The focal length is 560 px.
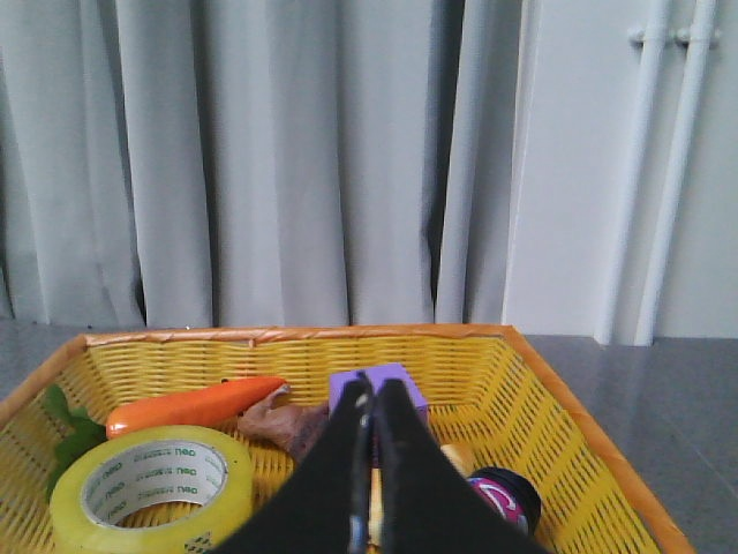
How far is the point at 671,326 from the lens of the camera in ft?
2.25

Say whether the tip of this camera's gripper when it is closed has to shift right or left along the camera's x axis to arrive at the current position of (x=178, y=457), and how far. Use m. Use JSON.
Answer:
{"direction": "left", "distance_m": 0.131}

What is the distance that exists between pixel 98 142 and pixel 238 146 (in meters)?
0.14

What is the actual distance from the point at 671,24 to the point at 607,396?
0.38 m

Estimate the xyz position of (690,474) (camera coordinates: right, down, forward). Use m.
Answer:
(0.244, 0.161, 0.438)

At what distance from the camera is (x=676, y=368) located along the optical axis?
1.998 ft

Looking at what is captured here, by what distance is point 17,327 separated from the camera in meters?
0.66

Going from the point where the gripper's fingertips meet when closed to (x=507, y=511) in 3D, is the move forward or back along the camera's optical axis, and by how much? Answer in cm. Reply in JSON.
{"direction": "forward", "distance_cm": 20.2}

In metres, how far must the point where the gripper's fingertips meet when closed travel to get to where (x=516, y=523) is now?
0.24

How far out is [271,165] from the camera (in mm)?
617

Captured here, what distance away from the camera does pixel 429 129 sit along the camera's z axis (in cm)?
61.9

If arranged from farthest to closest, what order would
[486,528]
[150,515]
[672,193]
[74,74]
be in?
[672,193] → [74,74] → [150,515] → [486,528]

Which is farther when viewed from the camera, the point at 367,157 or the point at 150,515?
the point at 367,157

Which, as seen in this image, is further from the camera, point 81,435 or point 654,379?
point 654,379

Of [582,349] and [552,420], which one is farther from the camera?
[582,349]

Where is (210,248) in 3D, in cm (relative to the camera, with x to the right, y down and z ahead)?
(-19.2, -1.9, 66.6)

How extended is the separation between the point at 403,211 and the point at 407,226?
0.72 inches

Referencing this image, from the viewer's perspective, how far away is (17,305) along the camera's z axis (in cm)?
68.2

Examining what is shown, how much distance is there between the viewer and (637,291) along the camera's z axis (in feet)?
2.19

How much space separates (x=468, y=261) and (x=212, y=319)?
317 millimetres

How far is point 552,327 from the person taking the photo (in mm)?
693

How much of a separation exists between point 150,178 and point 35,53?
6.17 inches

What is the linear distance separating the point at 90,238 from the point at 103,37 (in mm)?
209

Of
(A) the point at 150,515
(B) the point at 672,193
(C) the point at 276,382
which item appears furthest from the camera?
(B) the point at 672,193

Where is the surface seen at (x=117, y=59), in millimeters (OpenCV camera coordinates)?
(-268, -215, 596)

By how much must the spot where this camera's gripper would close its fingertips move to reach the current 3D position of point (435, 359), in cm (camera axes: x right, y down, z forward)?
(5.5, 5.3, 38.8)

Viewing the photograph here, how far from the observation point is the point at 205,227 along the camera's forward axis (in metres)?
0.65
